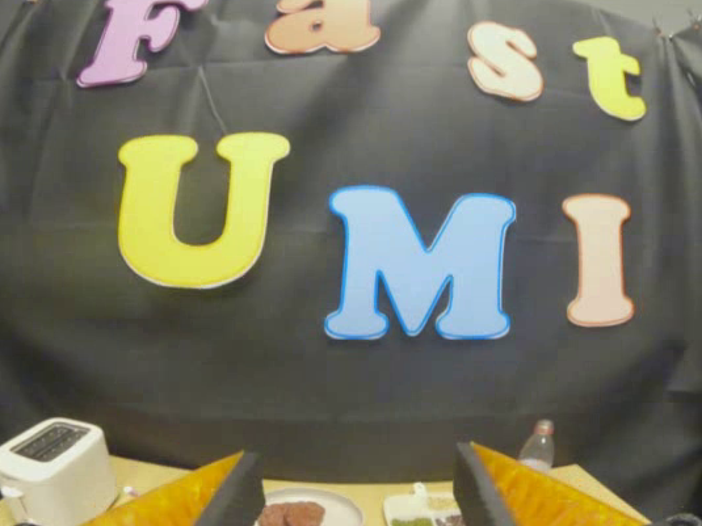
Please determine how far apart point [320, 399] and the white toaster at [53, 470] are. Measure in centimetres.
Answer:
51.7 cm
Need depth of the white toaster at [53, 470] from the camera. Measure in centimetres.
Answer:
42.9 cm
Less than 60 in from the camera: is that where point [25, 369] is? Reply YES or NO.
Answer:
YES
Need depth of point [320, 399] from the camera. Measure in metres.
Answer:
0.772 m
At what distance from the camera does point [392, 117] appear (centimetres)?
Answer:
78.7 cm
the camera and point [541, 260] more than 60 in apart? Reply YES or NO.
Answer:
NO
